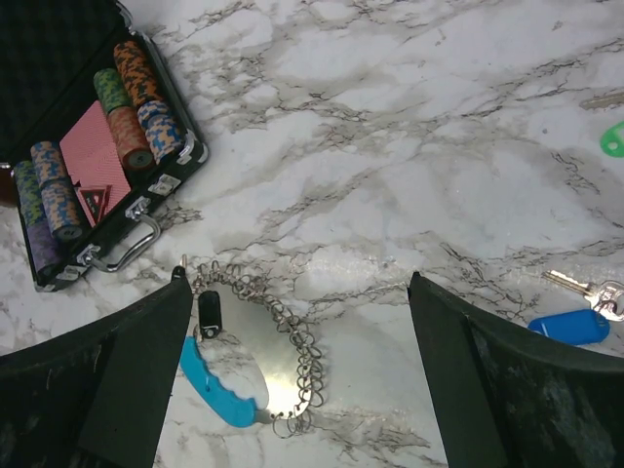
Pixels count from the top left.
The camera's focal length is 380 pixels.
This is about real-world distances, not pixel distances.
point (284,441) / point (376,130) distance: 11.5 in
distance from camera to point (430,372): 4.9 in
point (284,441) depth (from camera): 13.5 in
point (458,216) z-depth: 12.0 in
